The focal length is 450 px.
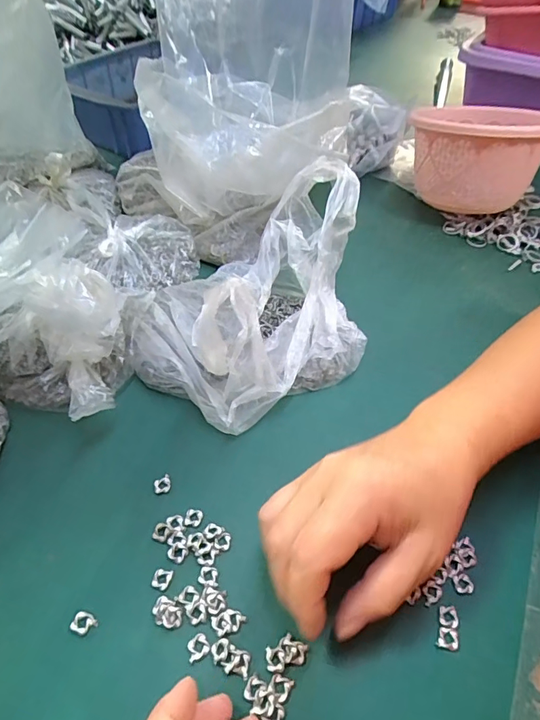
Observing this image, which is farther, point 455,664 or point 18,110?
point 18,110

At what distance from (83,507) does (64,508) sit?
0.43 inches

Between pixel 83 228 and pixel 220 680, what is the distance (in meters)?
0.364

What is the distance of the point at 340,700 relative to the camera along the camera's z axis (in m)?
0.219

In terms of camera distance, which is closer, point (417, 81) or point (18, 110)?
point (18, 110)

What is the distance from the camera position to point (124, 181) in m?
0.497

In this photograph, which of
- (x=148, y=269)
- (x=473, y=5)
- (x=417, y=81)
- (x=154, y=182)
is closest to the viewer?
(x=148, y=269)

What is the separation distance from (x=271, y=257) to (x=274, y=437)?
154mm

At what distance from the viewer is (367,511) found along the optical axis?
0.663 feet

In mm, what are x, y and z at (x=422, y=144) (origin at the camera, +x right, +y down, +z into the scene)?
(153, -216, 454)

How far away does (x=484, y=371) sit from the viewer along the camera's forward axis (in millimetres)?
277

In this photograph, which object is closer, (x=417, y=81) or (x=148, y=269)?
(x=148, y=269)

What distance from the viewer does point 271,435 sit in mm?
317

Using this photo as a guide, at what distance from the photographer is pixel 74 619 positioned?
0.775 ft

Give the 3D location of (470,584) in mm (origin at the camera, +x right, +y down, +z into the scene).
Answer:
(113, 126, 255)

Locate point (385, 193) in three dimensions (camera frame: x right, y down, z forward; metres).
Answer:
(0.141, -0.203, 0.553)

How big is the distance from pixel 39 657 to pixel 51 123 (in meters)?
0.455

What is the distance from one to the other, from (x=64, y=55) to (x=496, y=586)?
94.6cm

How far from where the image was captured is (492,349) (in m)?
0.291

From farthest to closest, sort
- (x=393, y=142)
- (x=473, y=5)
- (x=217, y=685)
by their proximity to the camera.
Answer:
(x=473, y=5) > (x=393, y=142) > (x=217, y=685)

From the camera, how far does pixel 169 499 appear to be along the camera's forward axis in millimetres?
284

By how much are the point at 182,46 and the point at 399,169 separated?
0.291 m

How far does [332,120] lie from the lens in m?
0.443
